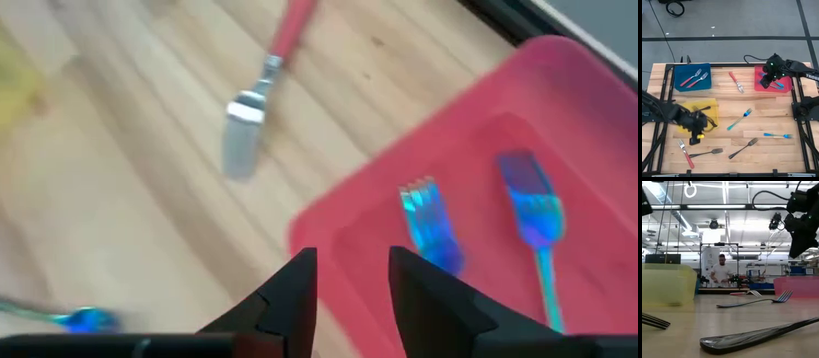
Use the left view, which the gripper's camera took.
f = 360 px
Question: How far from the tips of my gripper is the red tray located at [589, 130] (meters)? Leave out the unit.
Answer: 0.188

